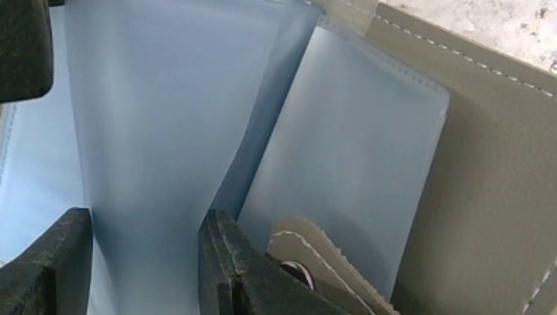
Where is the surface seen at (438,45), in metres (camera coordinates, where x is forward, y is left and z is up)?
(0.119, -0.029, 0.021)

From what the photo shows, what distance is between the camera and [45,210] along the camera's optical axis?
147 mm

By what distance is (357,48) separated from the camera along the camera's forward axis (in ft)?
0.419

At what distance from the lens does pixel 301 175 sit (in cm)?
13.2

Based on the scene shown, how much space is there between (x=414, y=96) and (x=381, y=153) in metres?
0.012

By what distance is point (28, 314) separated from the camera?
80 mm

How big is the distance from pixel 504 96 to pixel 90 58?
82 mm

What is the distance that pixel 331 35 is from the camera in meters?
0.133

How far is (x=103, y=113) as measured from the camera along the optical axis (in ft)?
0.434

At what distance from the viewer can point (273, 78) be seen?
0.442ft

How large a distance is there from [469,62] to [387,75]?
0.050 feet

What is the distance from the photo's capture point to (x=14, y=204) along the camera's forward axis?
0.489ft

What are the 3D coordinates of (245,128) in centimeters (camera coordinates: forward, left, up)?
(13.6, 0.8, 0.6)

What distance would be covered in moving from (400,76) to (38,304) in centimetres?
7.5

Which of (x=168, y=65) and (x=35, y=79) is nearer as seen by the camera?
(x=35, y=79)

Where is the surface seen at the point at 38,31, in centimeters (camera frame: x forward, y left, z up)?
(6.2, 2.6, 1.4)

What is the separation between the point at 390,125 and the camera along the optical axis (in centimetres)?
11.7

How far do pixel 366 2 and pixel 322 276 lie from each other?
6.7cm

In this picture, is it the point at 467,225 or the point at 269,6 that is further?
the point at 269,6

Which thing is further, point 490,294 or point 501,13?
point 501,13

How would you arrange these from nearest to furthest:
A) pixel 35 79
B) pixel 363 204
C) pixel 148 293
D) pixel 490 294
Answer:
pixel 35 79
pixel 490 294
pixel 363 204
pixel 148 293

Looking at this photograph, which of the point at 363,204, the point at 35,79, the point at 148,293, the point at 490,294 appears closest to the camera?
the point at 35,79
